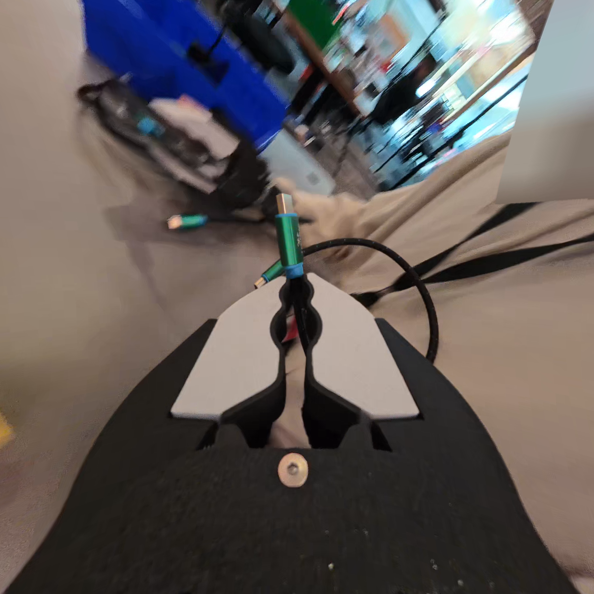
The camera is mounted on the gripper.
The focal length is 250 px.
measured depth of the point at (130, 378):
23.6 centimeters.
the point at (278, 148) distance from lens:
64.8 centimeters.
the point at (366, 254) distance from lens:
45.2 centimeters.
